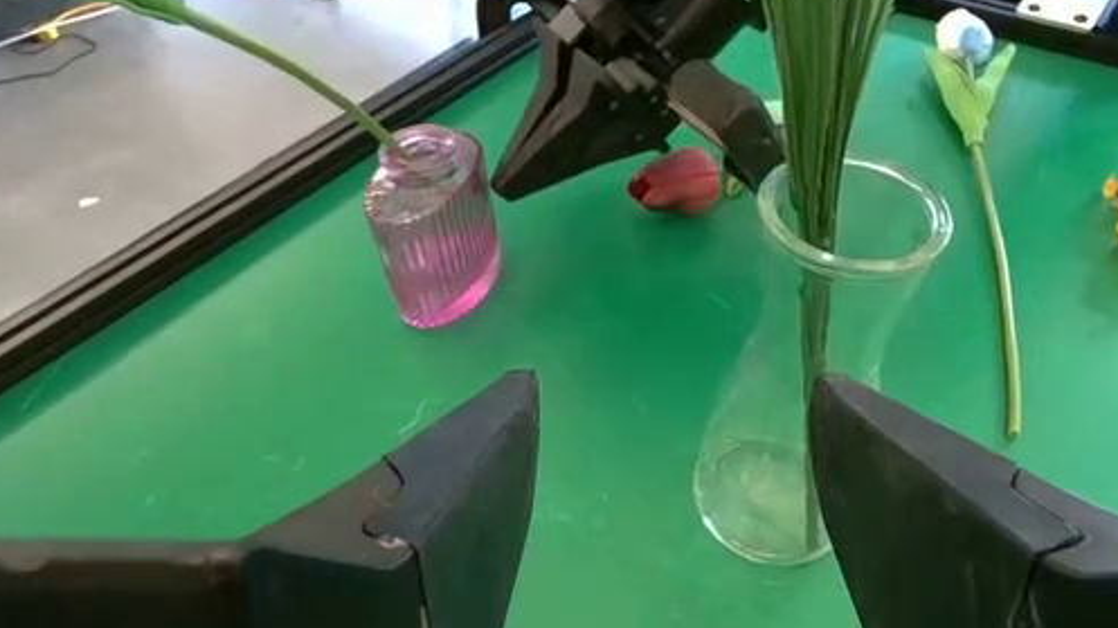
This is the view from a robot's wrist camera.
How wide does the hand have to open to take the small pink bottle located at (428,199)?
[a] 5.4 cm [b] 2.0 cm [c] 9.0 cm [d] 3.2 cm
[a]
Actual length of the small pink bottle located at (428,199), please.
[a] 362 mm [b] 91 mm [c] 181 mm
[b]
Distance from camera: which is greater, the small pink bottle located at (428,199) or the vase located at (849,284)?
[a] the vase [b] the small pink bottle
[b]
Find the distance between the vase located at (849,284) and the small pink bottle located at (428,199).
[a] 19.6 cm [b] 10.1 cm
[a]
